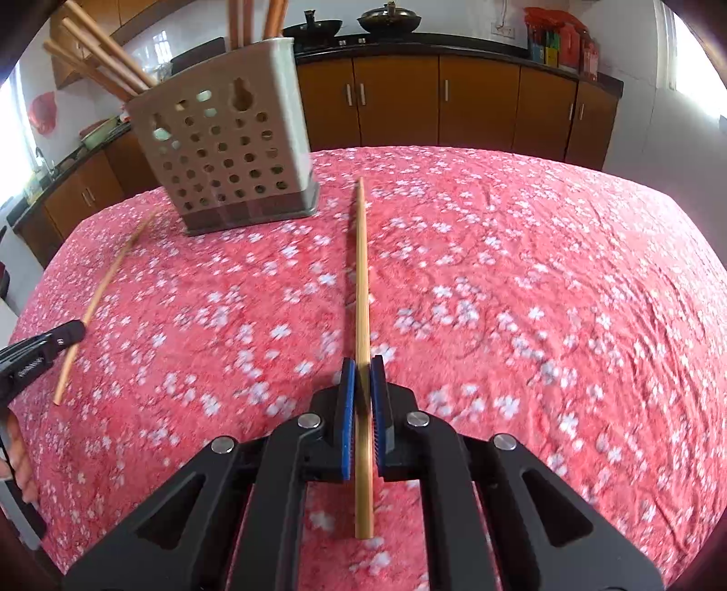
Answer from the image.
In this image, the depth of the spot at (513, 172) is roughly 25.9 cm.
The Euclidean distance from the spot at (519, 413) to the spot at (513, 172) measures 26.1 cm.
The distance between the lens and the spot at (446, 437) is 6.4 cm.
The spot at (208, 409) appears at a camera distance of 12.2 cm.
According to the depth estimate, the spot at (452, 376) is 12.7 cm from the camera.
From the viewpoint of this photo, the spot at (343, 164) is 28.0 cm away.
